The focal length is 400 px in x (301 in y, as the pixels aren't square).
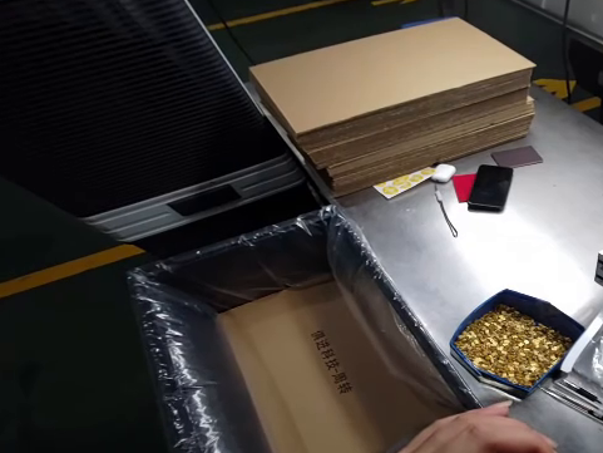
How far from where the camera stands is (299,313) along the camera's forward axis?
2.827 feet

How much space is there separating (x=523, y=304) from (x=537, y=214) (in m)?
0.30

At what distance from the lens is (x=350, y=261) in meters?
0.69

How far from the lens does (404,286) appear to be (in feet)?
2.29

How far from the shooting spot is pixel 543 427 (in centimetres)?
43.2

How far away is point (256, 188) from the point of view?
1374mm

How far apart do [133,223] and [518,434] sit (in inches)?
53.99

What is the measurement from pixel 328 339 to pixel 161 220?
816 mm

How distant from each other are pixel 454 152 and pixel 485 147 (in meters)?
0.09

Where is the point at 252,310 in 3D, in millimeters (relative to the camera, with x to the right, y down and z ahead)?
(-102, 236, 911)

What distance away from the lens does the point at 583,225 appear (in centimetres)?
65.0

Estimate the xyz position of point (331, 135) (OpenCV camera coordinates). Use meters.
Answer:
(0.059, -0.216, 0.788)

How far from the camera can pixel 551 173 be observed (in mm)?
752

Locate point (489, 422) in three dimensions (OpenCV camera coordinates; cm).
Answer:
(8.3, 12.4, 15.8)

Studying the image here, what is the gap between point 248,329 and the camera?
0.88 m

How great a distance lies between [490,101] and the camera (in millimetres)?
786
